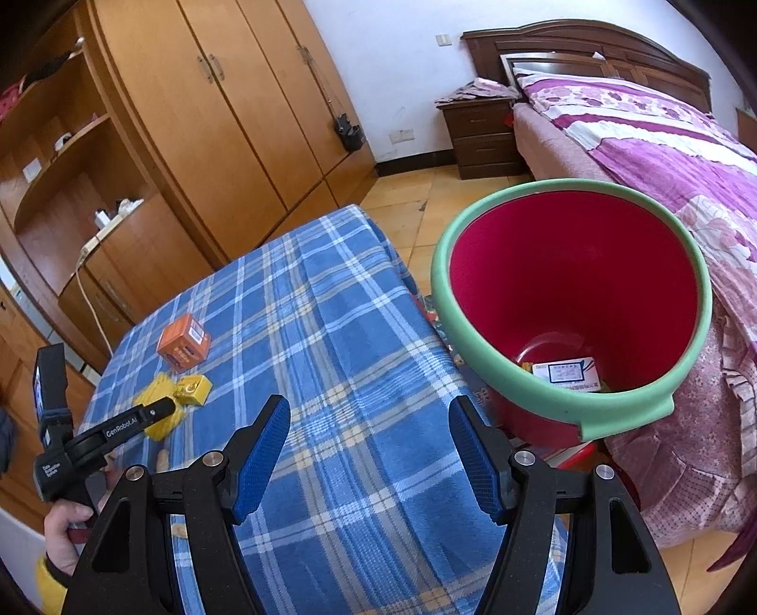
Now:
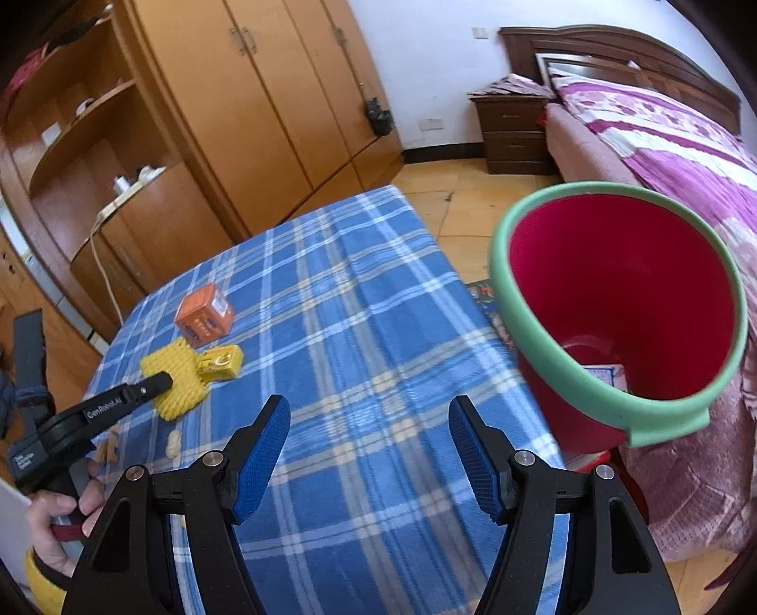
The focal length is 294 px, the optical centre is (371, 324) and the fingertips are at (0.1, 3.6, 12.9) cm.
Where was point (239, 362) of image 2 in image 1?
[206, 389]
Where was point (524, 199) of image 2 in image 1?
[471, 206]
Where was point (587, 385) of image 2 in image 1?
[529, 385]
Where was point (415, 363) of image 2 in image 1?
[363, 375]
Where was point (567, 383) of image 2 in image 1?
[506, 385]
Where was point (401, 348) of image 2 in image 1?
[351, 362]
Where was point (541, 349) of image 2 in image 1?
[478, 353]
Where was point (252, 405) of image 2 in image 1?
[227, 423]
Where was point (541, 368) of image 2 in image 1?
[480, 372]
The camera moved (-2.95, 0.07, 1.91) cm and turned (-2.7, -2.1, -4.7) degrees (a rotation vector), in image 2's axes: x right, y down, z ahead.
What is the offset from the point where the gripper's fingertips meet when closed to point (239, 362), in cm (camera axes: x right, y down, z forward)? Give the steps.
Same point in image 1: (206, 389)
Lens distortion: too large to triangulate
Depth ≈ 24.0 cm
Right of the camera ≈ -11.8 cm
Down from the camera ≈ 3.4 cm
Offset = (right, down, depth) − fingertips = (-11.8, 3.4, 24.0) − (0.1, 3.6, 12.9) = (-11.9, -0.2, 11.1) cm
Is that point where the fingertips would close? no
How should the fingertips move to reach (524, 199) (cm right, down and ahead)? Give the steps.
Same point in image 1: (471, 206)
Lens distortion: too large to triangulate
Depth ≈ 22.7 cm
Right of the camera ≈ 14.1 cm
Down from the camera ≈ -11.6 cm
Offset = (right, down, depth) − fingertips = (14.1, -11.6, 22.7) − (0.1, 3.6, 12.9) = (14.0, -15.2, 9.8) cm
Is that point where the fingertips would close? no
